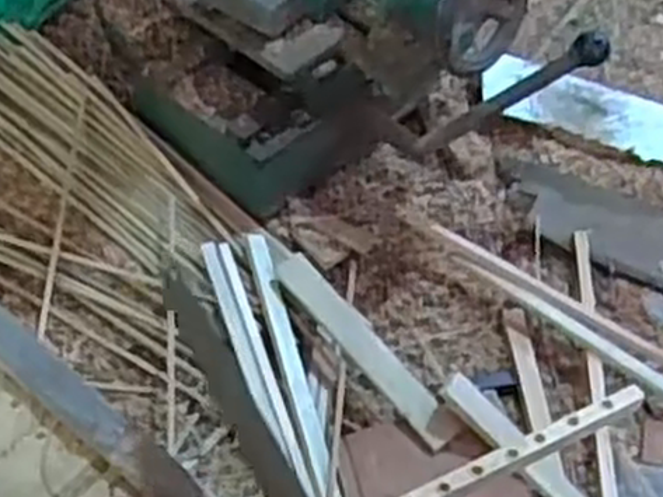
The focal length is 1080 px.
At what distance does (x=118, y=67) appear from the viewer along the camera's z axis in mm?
1009

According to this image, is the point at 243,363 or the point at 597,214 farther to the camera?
the point at 597,214

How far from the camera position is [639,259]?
101.4 centimetres

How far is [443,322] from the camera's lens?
0.962 m

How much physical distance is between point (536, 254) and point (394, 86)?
0.740 ft

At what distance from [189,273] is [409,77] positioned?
24.4 centimetres

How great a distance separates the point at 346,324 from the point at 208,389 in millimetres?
125

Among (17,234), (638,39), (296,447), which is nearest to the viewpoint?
(296,447)

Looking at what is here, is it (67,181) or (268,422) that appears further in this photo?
(67,181)

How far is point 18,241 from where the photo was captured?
0.929 meters

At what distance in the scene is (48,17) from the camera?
1048mm

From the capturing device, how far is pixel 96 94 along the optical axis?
97.9 cm

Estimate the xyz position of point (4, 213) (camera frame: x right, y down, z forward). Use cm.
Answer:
(-28.1, -3.0, 94.3)

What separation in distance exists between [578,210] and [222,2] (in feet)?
1.270

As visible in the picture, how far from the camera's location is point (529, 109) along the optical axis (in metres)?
1.079

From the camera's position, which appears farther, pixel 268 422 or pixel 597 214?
pixel 597 214

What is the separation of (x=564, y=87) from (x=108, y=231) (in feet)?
1.566

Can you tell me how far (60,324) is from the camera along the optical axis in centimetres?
89.3

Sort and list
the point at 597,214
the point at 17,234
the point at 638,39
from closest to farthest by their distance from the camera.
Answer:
the point at 17,234 → the point at 597,214 → the point at 638,39

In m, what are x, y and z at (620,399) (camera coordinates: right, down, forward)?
(0.134, 0.070, 0.497)

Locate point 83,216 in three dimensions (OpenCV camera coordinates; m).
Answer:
(-0.214, -0.028, 0.943)

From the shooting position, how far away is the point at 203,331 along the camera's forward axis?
0.892 meters

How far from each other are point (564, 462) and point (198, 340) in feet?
1.033
